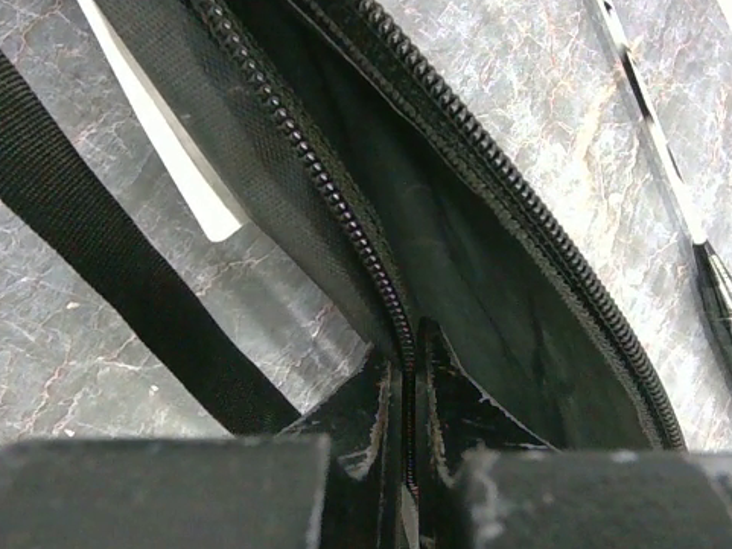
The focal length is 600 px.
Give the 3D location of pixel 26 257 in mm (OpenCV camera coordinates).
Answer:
(-118, -6, 217)

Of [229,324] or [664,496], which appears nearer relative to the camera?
[664,496]

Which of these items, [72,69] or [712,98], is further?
[712,98]

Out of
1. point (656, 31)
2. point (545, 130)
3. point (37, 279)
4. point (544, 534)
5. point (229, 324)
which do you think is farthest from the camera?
point (656, 31)

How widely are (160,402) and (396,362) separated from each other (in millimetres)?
147

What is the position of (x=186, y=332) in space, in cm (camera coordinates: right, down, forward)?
(-6.9, 2.2, 23.7)

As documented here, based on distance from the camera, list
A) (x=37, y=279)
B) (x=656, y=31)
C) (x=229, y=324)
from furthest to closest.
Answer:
(x=656, y=31) > (x=229, y=324) > (x=37, y=279)

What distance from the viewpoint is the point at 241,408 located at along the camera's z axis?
0.244m

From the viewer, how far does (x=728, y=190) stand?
37.6 centimetres

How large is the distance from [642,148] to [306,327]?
232mm

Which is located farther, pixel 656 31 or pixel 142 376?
pixel 656 31

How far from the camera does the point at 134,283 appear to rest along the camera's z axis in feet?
0.753

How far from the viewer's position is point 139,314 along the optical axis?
0.758 feet

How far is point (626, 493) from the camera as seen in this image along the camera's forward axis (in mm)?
32

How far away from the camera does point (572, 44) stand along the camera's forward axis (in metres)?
0.320

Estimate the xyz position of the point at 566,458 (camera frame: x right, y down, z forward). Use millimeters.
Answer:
(12, 11, 34)

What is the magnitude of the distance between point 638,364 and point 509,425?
0.057 m

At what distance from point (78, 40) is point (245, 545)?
0.237 metres

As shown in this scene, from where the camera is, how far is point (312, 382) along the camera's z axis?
0.851ft

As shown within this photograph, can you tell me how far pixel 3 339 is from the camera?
0.704 feet

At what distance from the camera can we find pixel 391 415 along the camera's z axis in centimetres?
9.6

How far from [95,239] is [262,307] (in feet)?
0.220

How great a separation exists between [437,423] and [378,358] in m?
0.034
